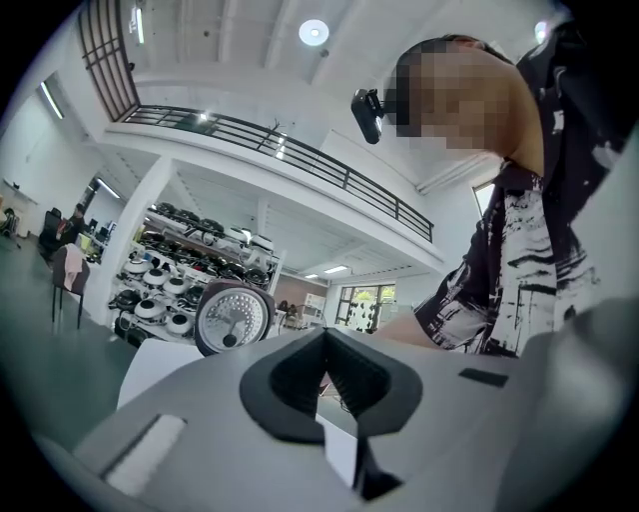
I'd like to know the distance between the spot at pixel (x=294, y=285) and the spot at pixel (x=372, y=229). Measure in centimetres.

Best guess: 522.2 centimetres.

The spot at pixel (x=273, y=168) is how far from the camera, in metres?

1.758 metres or so.

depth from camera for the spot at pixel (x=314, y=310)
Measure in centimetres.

672.1 centimetres.

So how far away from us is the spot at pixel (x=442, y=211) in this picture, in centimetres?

Approximately 313.5 centimetres.

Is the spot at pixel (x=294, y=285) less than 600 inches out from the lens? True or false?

True.

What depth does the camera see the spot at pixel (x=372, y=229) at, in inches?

88.7 inches.

